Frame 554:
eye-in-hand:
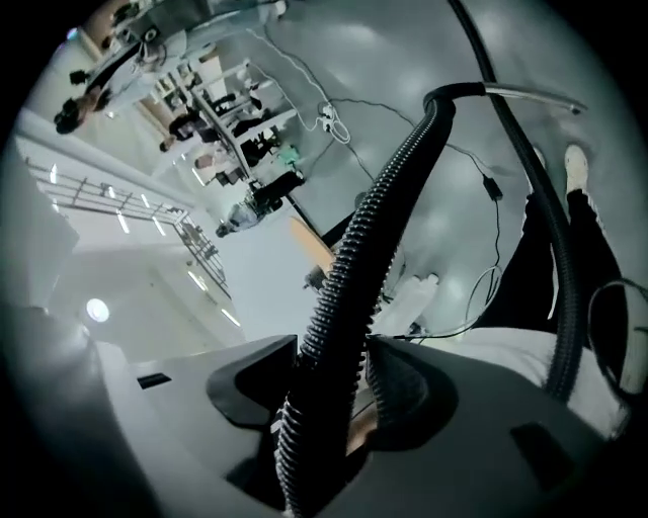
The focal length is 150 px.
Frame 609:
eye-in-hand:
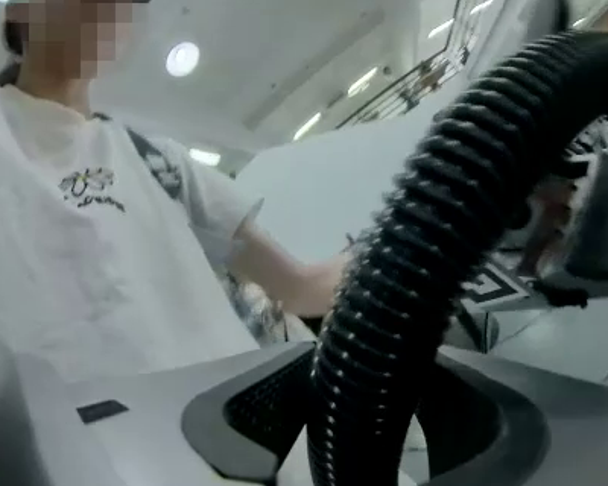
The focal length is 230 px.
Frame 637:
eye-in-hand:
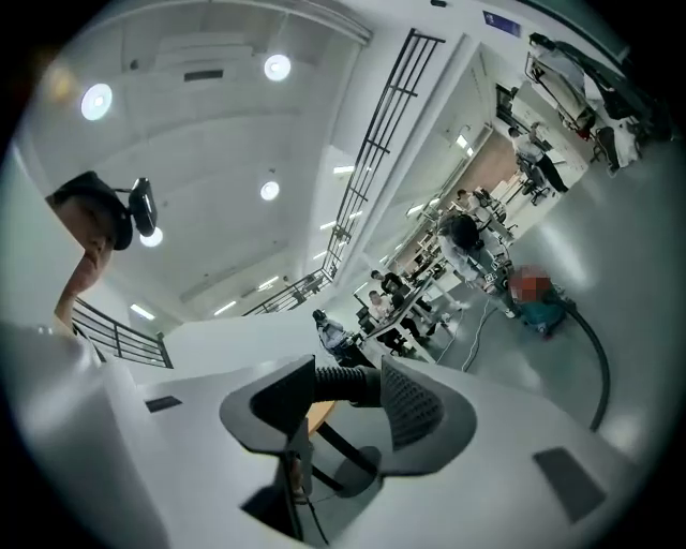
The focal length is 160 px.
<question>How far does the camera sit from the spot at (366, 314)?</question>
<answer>3.09 metres.</answer>
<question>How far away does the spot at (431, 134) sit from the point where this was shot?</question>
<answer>2.10 metres.</answer>
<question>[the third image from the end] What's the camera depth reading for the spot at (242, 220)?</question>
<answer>2.12 metres.</answer>
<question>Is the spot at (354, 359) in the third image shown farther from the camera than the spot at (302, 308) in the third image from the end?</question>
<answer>No.</answer>
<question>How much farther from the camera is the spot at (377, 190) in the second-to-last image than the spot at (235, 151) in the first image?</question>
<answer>2.58 metres.</answer>
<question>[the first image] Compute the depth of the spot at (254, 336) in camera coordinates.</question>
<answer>3.69 metres.</answer>
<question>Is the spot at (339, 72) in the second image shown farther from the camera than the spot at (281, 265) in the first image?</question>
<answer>Yes.</answer>
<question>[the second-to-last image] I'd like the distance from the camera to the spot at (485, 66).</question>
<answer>2.90 metres.</answer>
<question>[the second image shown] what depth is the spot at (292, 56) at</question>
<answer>4.85 metres.</answer>
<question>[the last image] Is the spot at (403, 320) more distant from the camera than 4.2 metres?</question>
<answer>No.</answer>
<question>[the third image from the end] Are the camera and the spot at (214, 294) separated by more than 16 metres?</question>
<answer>No.</answer>
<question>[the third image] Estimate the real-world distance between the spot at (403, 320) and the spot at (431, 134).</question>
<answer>3.28 metres.</answer>
